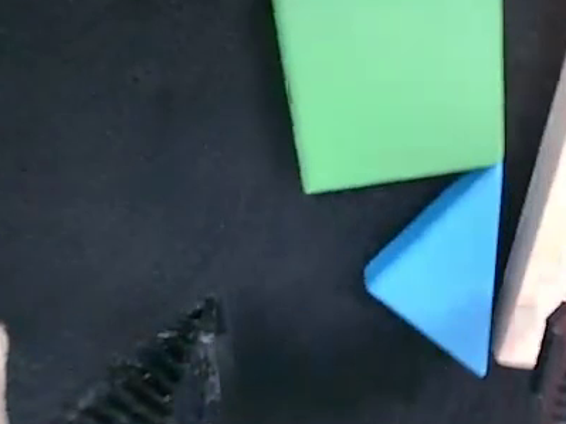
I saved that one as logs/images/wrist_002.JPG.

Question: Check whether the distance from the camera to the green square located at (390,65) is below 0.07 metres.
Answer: No.

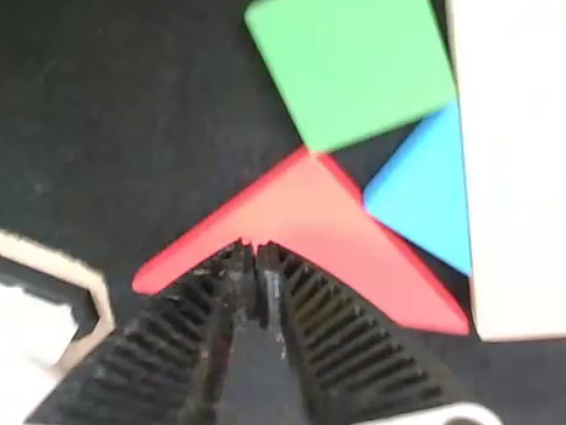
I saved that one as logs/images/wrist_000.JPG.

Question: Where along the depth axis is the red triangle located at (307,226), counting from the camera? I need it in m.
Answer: Around 0.147 metres.

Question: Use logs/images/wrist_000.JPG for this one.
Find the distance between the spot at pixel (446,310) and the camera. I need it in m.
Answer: Around 0.158 metres.

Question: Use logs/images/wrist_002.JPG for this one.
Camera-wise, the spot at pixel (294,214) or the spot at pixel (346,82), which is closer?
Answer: The spot at pixel (346,82).

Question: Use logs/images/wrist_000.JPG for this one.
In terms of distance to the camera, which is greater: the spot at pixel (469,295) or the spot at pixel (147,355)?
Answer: The spot at pixel (469,295).

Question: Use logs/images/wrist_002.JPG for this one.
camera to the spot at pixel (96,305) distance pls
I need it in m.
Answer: Around 0.141 metres.

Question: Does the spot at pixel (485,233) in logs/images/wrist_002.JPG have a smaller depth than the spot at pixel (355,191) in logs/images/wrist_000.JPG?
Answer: Yes.

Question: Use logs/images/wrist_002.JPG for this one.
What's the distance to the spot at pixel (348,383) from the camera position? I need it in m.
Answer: Around 0.150 metres.

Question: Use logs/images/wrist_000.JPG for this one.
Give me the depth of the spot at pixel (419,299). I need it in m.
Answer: Around 0.157 metres.

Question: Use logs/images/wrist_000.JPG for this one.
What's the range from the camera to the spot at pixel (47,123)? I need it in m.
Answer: Around 0.142 metres.

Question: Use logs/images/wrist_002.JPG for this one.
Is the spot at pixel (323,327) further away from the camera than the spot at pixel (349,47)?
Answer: Yes.

